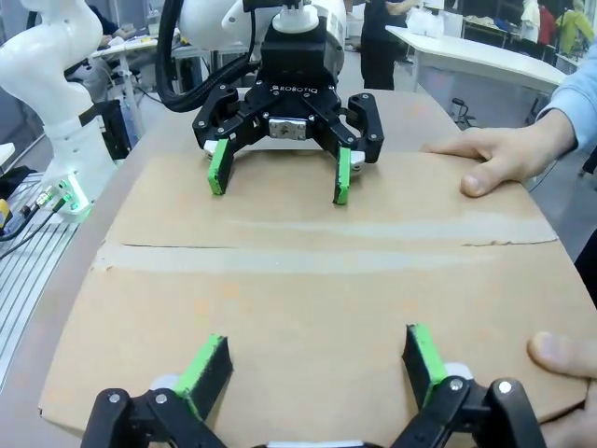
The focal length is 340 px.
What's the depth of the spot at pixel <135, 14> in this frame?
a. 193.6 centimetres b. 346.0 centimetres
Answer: b
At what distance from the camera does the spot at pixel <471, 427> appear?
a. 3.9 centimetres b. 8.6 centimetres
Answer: b
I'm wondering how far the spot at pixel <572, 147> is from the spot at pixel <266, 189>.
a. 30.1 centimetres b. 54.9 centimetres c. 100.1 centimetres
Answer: a
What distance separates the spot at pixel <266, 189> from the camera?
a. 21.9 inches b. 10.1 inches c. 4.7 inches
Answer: b
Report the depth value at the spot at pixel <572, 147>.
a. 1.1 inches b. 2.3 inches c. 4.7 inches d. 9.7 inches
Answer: d
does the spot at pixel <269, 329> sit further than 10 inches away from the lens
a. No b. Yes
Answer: a
